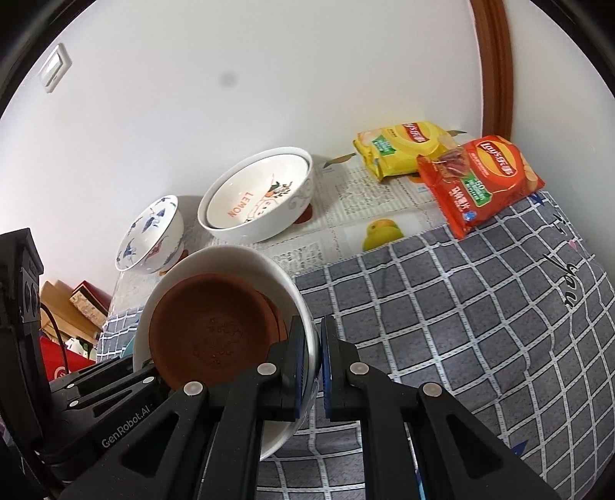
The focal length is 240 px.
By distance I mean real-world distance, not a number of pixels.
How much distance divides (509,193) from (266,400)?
334mm

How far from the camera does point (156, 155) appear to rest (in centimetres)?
35.4

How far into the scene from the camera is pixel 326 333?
99mm

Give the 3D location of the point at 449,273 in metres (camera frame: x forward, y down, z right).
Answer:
(0.231, 0.012, 0.151)

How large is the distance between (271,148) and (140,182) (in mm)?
290

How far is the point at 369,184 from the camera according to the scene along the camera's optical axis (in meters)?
0.36

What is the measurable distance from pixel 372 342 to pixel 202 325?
162 millimetres

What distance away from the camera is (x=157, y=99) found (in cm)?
27.1

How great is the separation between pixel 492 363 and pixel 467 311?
63 mm

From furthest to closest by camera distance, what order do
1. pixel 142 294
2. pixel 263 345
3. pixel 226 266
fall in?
pixel 142 294 → pixel 226 266 → pixel 263 345

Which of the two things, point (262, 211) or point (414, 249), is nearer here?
point (414, 249)

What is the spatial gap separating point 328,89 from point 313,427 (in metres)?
0.48

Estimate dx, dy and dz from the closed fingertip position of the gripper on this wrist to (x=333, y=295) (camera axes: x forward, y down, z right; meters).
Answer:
(0.135, 0.000, 0.023)

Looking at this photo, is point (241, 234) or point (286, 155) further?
point (286, 155)

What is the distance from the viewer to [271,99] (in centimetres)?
33.2

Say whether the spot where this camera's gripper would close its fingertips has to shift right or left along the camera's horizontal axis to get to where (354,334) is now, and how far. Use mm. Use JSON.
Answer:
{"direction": "right", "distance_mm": 42}

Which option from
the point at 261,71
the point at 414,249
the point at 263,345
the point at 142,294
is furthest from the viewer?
the point at 142,294

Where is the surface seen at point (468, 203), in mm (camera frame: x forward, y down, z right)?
(228, -69, 183)

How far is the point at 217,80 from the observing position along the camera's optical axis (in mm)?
283

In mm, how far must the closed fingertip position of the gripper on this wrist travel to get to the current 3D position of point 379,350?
117

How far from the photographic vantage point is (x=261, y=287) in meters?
0.14

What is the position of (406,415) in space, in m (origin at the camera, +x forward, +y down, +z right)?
(0.062, 0.051, 0.031)

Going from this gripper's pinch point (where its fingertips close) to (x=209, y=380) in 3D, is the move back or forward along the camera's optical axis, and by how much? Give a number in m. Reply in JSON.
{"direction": "back", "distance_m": 0.020}

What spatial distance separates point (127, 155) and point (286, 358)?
1.650ft

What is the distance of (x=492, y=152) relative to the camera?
22.9 centimetres

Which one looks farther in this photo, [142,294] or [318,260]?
[142,294]

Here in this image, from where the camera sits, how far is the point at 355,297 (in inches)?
9.99
